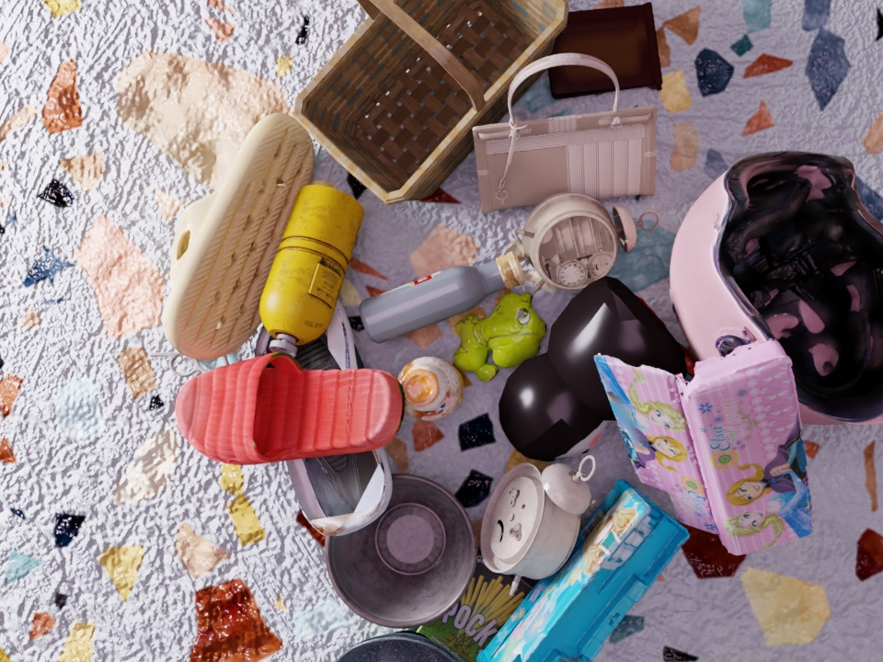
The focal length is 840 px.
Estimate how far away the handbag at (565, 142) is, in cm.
77.6
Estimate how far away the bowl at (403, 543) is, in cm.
83.0
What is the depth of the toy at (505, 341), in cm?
85.3
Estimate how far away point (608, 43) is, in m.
0.863
